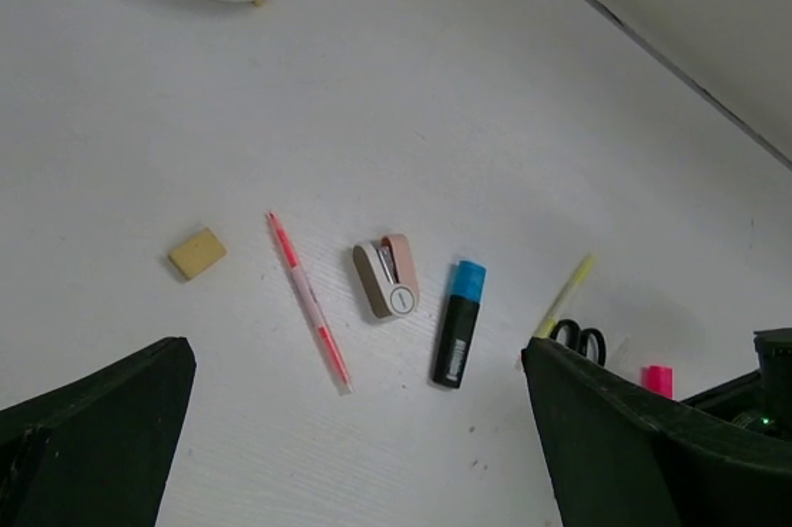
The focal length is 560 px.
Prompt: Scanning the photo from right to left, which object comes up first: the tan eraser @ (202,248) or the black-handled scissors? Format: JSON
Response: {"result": "the black-handled scissors"}

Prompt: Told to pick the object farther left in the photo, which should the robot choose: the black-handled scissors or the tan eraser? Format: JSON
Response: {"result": "the tan eraser"}

